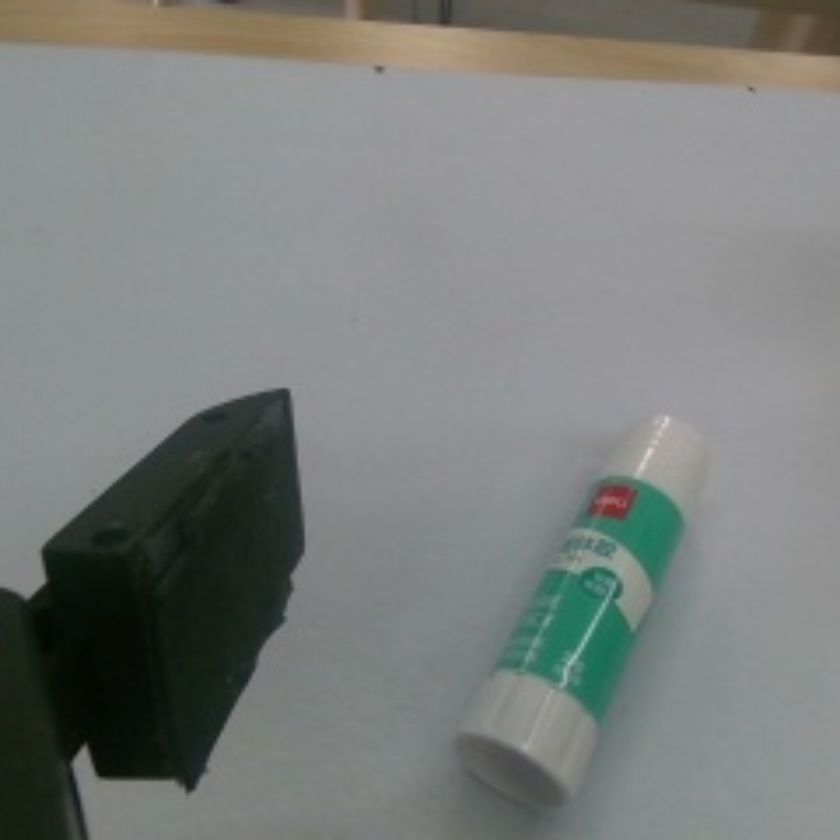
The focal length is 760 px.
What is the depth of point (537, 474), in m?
0.21
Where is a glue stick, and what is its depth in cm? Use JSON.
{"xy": [586, 607], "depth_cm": 15.7}
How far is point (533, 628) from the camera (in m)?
0.15
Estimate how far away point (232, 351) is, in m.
0.22
